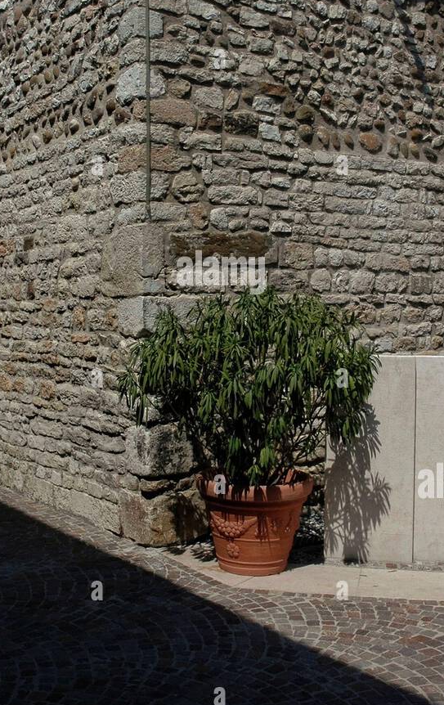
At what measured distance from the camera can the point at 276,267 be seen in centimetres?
671

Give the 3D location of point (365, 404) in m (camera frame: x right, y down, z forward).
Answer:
(0.93, 0.34, 5.54)

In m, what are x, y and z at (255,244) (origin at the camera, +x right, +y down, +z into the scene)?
(0.26, -0.84, 6.54)

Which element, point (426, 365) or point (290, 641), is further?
point (426, 365)

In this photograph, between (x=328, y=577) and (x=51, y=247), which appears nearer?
(x=328, y=577)

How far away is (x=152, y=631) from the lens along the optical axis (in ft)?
14.5

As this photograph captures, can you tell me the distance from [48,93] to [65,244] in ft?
4.37

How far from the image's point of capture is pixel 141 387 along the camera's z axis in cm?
542

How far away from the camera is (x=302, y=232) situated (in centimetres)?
687

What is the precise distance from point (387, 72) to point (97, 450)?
423cm

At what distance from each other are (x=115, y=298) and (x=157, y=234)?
2.02 feet

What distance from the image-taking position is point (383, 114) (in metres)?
7.53

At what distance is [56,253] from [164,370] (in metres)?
2.22

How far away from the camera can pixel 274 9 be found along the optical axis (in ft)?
21.9

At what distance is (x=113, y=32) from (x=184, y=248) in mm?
1694

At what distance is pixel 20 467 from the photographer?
7813 mm

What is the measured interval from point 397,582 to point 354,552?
430 mm

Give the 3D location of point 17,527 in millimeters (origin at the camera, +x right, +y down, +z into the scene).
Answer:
(-1573, 1346, 6584)

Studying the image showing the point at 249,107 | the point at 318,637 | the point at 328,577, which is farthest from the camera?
the point at 249,107

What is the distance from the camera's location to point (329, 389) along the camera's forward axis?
514 centimetres

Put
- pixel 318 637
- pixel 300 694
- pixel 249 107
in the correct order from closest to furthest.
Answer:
pixel 300 694, pixel 318 637, pixel 249 107

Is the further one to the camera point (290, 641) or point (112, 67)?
point (112, 67)

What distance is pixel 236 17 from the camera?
642 centimetres
